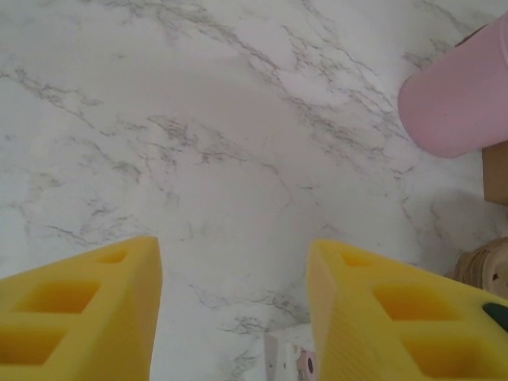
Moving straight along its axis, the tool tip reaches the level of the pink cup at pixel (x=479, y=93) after 26.9 centimeters.
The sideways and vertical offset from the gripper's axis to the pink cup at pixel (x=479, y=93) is 21.7 centimeters right and 7.2 centimeters down.
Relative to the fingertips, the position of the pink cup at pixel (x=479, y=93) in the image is higher.
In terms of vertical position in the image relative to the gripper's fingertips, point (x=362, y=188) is further up.
